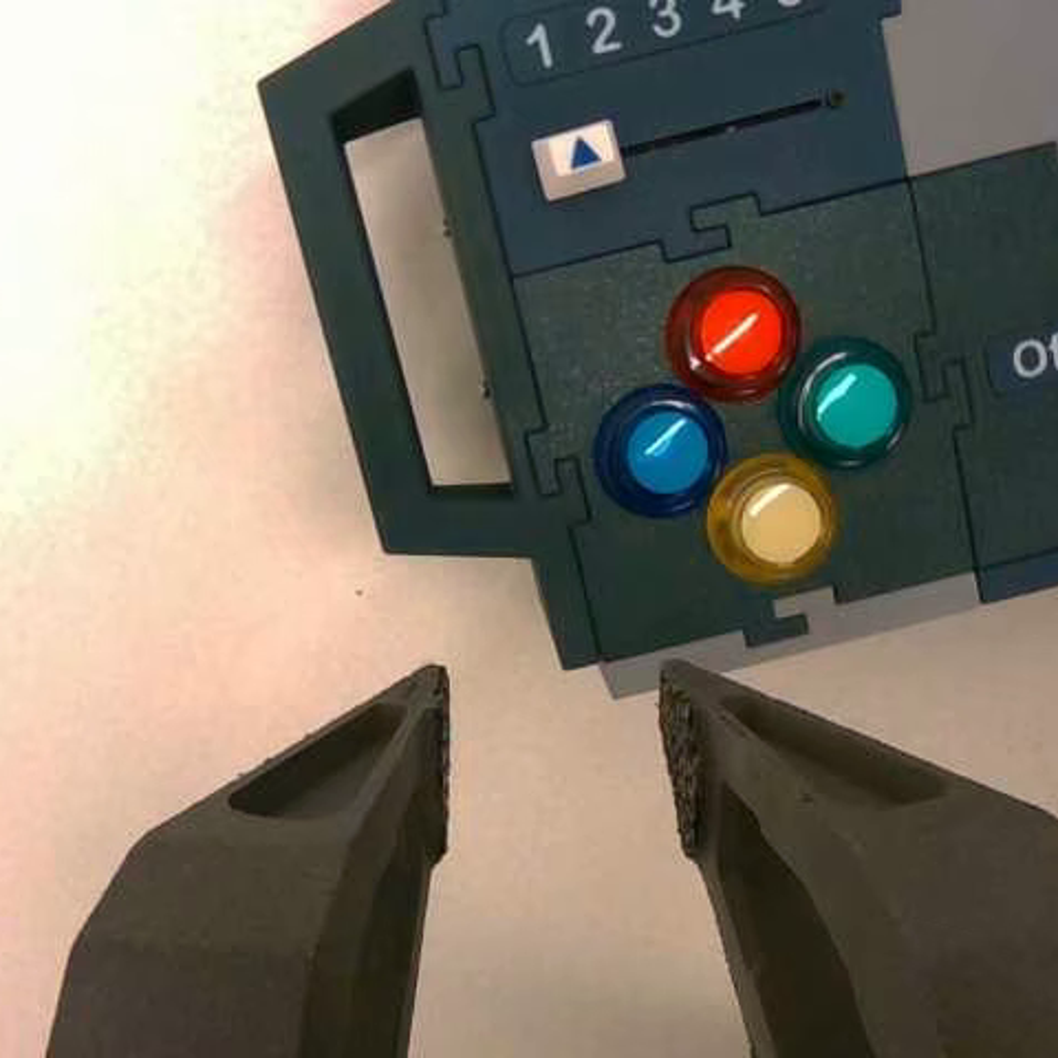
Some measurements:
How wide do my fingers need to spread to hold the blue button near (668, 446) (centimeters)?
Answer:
2 cm
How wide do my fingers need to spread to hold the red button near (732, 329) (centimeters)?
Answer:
3 cm
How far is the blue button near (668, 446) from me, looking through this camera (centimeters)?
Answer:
23 cm
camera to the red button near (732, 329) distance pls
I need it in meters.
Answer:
0.22 m
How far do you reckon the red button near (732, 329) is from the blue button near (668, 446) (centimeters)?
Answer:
3 cm
